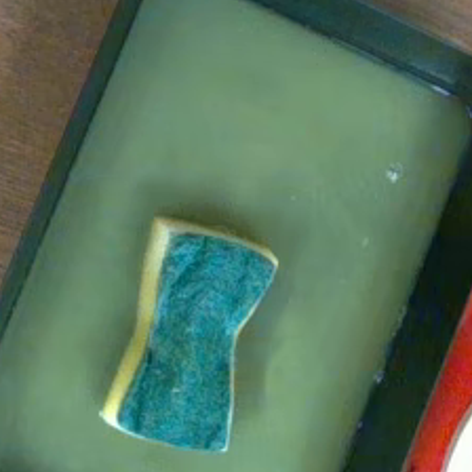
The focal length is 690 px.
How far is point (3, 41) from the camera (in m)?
0.308
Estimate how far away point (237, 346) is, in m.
0.320
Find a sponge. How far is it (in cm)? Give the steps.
Location: (209, 270)
Edge pixels: (162, 441), (218, 233)
Span in pixels = sqrt((218 - 162)^2 + (441 - 233)^2) = 215 px
Real span: about 9.0 cm
Distance from the camera = focal length * real span / span in pixels = 690 * 9.0 / 215 = 28.9 cm
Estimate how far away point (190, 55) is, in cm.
31.5
